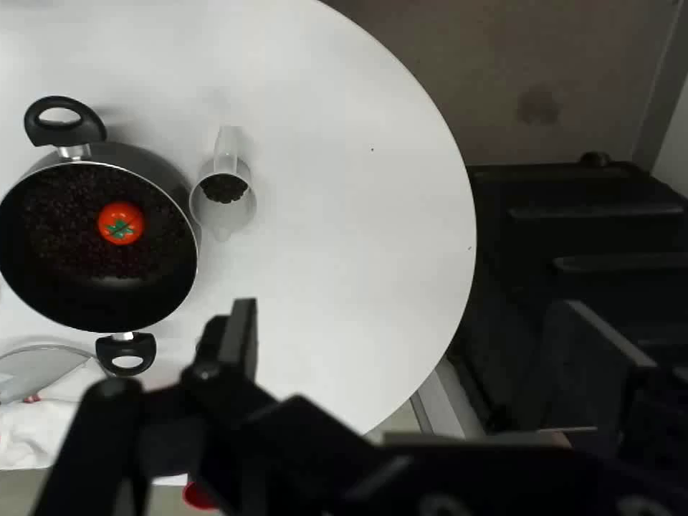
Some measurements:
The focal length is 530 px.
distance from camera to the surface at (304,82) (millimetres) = 649
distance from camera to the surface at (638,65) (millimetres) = 1528
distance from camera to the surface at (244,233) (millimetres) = 749
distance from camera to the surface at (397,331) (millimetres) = 887
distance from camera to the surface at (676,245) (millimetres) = 1279
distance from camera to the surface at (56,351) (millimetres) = 808
